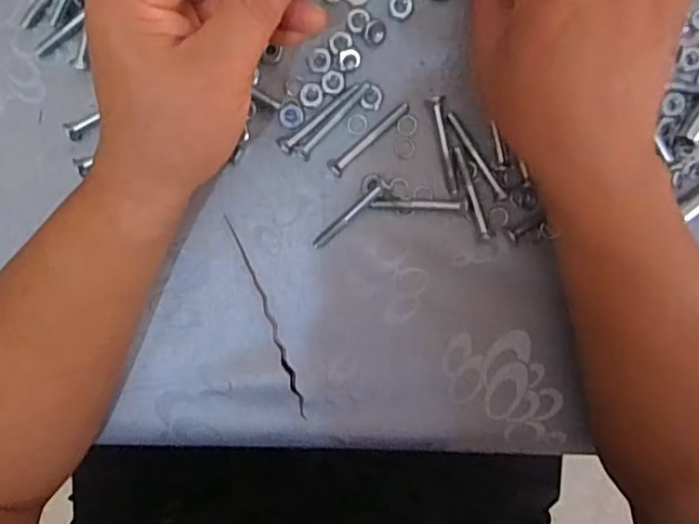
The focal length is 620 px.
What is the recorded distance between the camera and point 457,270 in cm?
36.5

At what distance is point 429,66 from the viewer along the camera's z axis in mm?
353

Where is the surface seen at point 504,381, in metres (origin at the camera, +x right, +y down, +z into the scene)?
(0.092, 0.071, 0.375)

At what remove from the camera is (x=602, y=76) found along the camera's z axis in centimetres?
28.3

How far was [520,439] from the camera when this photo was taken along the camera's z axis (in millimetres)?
379

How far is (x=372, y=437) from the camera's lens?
377 mm

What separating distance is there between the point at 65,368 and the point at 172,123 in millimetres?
138

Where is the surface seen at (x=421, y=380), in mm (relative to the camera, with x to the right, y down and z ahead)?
(43, 71, 372)

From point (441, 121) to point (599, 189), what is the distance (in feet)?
0.32

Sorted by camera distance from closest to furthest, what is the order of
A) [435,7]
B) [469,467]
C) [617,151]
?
[617,151] → [435,7] → [469,467]

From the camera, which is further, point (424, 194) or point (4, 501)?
point (424, 194)

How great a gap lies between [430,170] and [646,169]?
0.11 m

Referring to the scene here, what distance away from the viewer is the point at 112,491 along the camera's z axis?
0.56 metres

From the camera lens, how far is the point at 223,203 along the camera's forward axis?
0.36 m

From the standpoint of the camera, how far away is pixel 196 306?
1.186 feet

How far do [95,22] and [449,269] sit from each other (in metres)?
0.22

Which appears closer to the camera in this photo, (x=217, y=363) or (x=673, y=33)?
(x=673, y=33)

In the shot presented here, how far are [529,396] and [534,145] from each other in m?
0.16

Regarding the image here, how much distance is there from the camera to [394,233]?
36.2 cm

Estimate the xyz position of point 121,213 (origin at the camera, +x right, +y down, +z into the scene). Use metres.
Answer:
(-0.101, -0.022, 0.271)

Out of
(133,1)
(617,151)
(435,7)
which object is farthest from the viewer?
(435,7)

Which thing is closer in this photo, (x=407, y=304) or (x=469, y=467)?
(x=407, y=304)

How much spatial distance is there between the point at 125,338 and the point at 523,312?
0.23 meters
